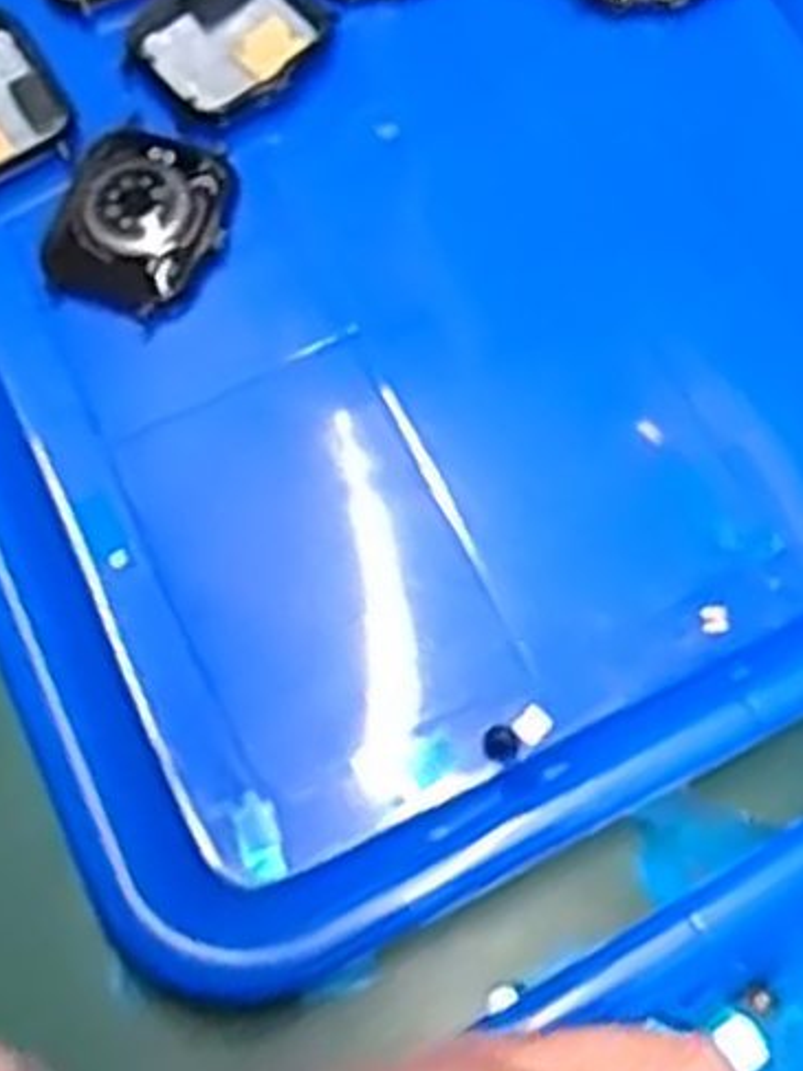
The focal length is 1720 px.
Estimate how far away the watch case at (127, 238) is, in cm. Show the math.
Opposite edges: (173, 138), (113, 313)
Physical size ≈ 4.4 cm
Apparent size = √((173 − 113)² + (313 − 138)²) = 185 px
Depth = focal length × physical size ÷ apparent size = 1720 × 4.4 ÷ 185 = 40.9 cm
